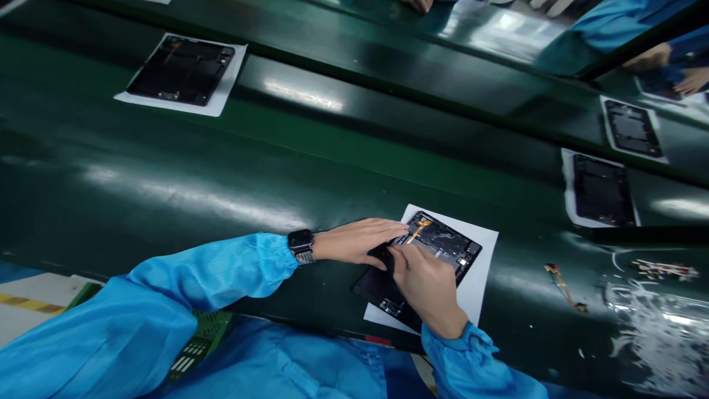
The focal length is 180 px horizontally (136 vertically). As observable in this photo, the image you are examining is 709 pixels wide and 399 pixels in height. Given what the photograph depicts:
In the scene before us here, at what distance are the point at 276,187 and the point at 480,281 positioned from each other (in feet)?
1.468

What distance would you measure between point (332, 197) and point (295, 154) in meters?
0.137

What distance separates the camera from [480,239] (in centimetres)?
39.8

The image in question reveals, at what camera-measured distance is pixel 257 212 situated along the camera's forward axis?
300 mm

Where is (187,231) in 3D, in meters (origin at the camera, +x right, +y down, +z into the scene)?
(-0.289, 0.074, 0.273)

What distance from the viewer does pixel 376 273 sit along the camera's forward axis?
32.4cm

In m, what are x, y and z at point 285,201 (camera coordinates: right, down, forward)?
(-0.130, 0.005, 0.320)

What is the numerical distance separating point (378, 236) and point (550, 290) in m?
0.414

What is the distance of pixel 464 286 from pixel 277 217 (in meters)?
0.381

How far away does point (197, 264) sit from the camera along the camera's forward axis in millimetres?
202

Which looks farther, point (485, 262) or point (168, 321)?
point (485, 262)

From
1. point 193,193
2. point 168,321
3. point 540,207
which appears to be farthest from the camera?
point 540,207

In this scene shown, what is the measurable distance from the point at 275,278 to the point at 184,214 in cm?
22.0

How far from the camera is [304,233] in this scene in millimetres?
275

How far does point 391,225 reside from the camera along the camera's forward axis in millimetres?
323

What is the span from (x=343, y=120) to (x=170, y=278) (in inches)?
18.41

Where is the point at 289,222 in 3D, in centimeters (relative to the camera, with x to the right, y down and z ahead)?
(-11.7, 5.5, 31.0)

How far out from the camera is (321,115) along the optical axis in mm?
400

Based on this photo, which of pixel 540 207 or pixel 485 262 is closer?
pixel 485 262

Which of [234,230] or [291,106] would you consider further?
[291,106]

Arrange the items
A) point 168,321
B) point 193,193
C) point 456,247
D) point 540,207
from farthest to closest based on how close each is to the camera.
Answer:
1. point 540,207
2. point 456,247
3. point 193,193
4. point 168,321

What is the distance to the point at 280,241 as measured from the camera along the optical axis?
0.262m

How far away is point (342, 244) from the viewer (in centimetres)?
27.2
